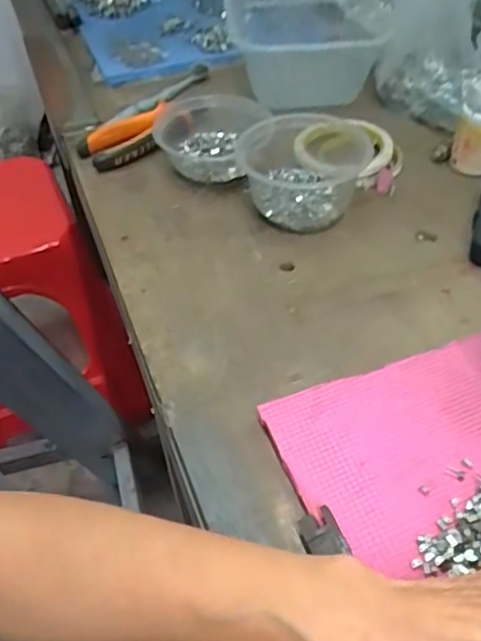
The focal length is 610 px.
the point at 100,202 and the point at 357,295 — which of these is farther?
the point at 100,202

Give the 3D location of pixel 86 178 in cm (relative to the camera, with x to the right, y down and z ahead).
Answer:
(-15.0, -13.8, 60.4)

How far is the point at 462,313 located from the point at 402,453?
149mm

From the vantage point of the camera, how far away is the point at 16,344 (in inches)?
28.53

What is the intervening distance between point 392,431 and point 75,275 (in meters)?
0.710

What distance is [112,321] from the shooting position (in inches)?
41.98

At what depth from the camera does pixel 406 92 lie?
2.249 feet

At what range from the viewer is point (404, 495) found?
35.5cm

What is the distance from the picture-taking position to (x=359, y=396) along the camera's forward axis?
0.406m

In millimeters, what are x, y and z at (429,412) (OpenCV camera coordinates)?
(126, 62, 397)

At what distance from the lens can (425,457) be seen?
14.66 inches

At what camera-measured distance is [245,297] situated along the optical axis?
48.5cm

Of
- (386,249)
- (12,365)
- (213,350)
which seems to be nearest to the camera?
(213,350)

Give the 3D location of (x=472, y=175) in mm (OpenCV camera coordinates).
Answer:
(227, -141, 596)

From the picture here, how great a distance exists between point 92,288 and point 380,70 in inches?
22.22

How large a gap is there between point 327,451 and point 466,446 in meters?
0.089

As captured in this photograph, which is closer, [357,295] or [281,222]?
[357,295]

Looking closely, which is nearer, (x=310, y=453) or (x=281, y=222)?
(x=310, y=453)

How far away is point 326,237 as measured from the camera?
538 mm

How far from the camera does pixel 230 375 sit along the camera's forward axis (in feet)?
1.431

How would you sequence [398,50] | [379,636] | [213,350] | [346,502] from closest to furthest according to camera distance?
[379,636], [346,502], [213,350], [398,50]

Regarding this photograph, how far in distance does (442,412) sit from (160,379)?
0.197 m

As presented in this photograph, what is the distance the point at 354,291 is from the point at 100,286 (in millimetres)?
609
